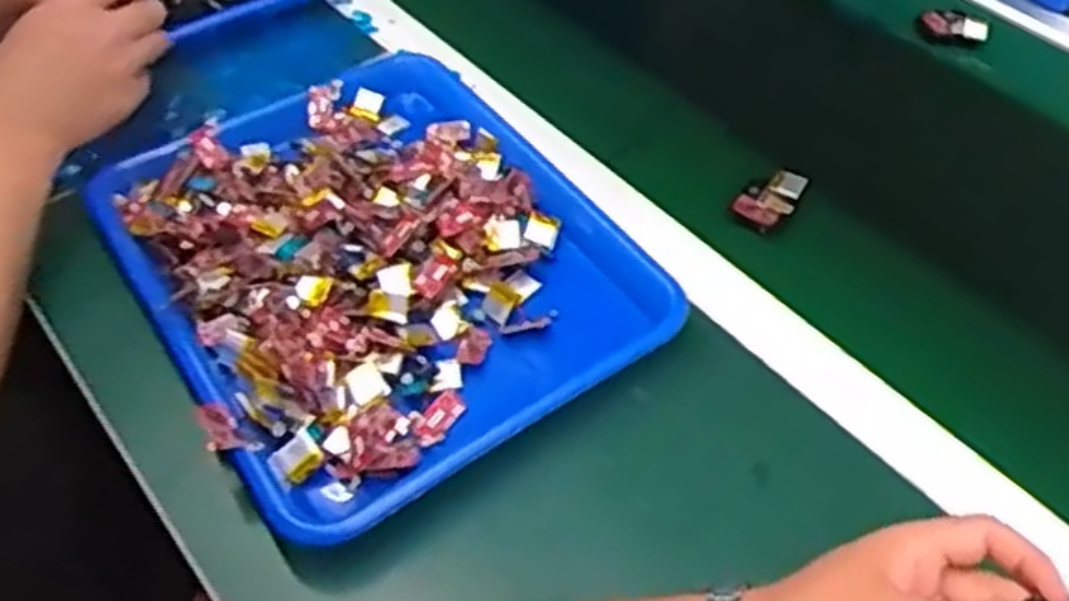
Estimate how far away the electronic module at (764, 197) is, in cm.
71.0
